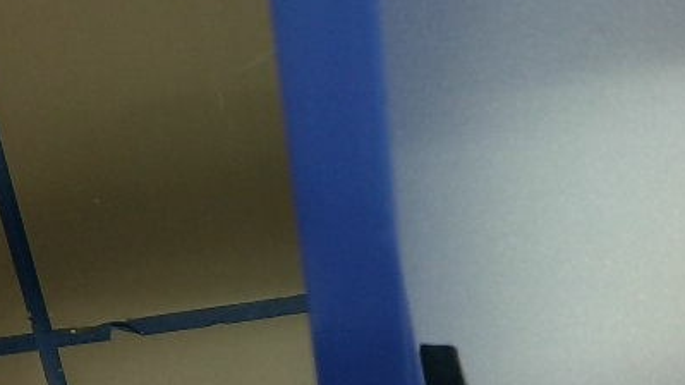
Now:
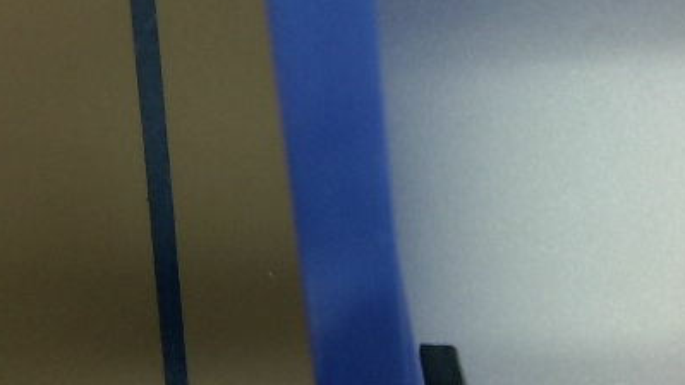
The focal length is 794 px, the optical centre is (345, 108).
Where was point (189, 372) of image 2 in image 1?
[44, 297]
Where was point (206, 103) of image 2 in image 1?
[14, 62]
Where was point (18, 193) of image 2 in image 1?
out of view
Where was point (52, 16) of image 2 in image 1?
out of view
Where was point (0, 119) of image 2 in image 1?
out of view
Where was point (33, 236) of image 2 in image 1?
out of view
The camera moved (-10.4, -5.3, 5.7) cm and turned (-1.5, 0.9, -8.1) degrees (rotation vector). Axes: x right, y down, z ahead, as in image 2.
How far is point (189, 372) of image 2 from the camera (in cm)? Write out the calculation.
Same point in image 1: (44, 297)
Lens distortion: small
With the camera's turn undone = (44, 297) rotated by (1.5, -0.9, 8.1) degrees = (9, 231)
Disparity in x = 9 − 189 = -180 px
Pixels from centre = 9 − 345 = -336 px
Depth = (focal length × move right − pixels from centre × move ahead) ÷ disparity = (794 × (-10.4) − (-336) × 5.7) ÷ (-180) = (-8257.6 − (-1915.2)) ÷ (-180) = -6342.4 ÷ (-180) = 35.2 cm
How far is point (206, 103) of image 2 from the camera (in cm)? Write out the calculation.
Same point in image 1: (14, 62)
Lens distortion: small
With the camera's turn undone = (14, 62) rotated by (1.5, -0.9, 8.1) degrees = (10, -7)
Disparity in x = 10 − 206 = -196 px
Pixels from centre = 10 − 345 = -335 px
Depth = (focal length × move right − pixels from centre × move ahead) ÷ disparity = (794 × (-10.4) − (-335) × 5.7) ÷ (-196) = (-8257.6 − (-1909.5)) ÷ (-196) = -6348.1 ÷ (-196) = 32.4 cm
